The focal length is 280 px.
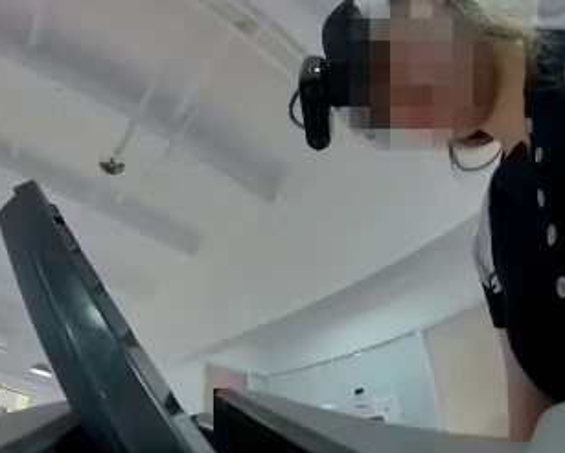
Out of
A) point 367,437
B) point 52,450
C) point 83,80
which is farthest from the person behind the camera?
point 83,80

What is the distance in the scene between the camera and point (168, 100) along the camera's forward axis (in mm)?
2111

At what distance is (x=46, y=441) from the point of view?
0.144 feet

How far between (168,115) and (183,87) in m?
0.27

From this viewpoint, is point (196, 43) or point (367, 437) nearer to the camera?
point (367, 437)

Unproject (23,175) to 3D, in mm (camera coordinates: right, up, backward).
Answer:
(-2569, 635, -2015)

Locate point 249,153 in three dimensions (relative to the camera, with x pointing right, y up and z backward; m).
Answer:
(-0.290, 0.693, -2.665)

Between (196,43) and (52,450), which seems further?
(196,43)

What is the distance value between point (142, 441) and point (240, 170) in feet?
9.20

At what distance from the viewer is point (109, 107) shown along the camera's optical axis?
1.97 meters

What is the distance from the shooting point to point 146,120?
7.051 feet

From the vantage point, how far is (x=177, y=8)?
1.66 meters

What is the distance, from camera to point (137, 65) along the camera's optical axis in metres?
1.84

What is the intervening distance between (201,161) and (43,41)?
1.73m

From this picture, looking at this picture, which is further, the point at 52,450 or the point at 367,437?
the point at 367,437

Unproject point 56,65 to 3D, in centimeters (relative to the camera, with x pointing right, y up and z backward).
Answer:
(-164.2, 139.5, -158.1)

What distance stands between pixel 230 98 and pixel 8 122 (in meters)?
2.07

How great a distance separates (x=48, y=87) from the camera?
166.2cm

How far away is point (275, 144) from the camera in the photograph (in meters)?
2.67

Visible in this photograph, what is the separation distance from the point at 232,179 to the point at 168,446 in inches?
111.74

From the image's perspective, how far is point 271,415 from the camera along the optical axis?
83 millimetres

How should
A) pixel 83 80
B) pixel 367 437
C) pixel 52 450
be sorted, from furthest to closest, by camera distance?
pixel 83 80 > pixel 367 437 > pixel 52 450

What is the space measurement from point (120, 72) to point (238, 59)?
3.060ft
